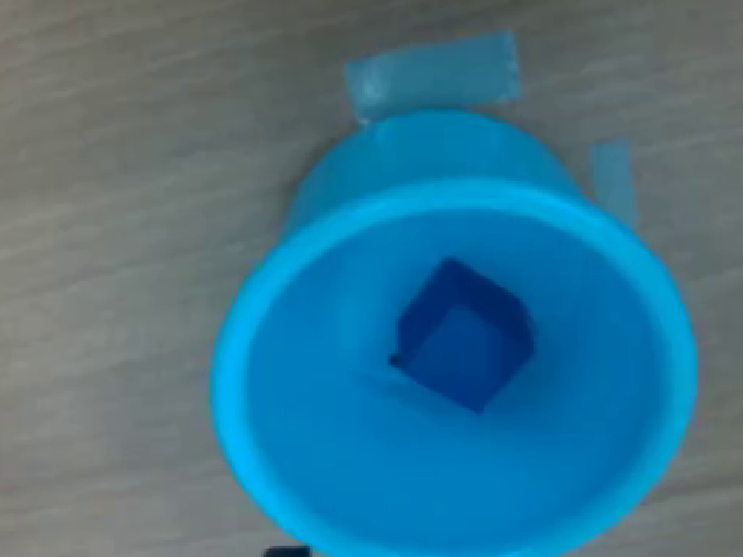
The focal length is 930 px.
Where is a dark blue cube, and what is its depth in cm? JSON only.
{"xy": [465, 330], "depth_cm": 23.7}
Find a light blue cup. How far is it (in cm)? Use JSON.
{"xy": [407, 484], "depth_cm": 23.3}
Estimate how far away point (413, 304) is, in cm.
25.9
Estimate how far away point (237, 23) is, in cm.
23.4
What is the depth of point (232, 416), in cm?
19.8
